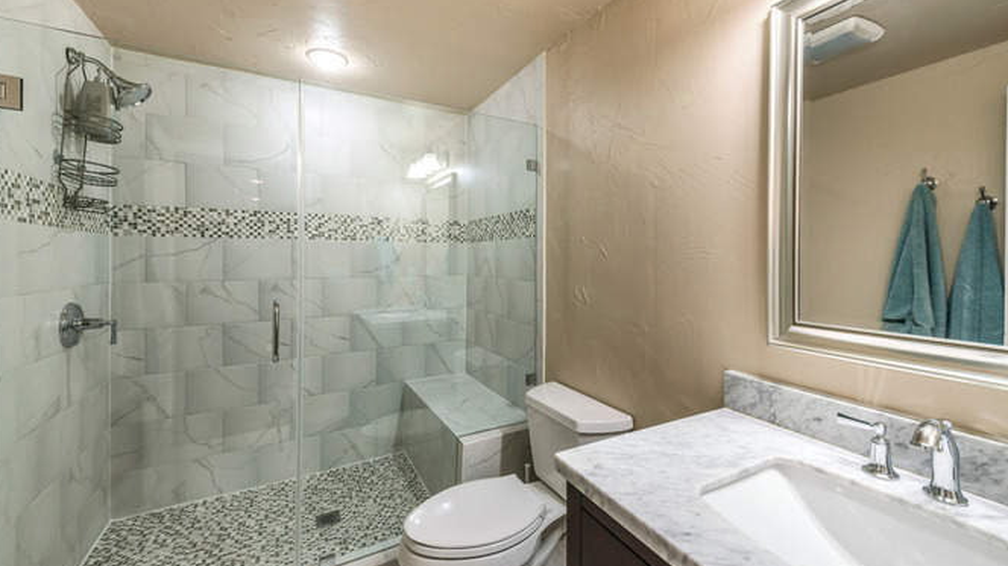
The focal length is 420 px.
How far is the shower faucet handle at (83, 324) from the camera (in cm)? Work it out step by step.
Edges: (57, 325), (117, 325)
True span ≈ 22.1 cm
Apparent span = 117 - 57 = 60 px
Distance from the camera = focal length * true span / apparent span = 420 * 22.1 / 60 = 154.7 cm
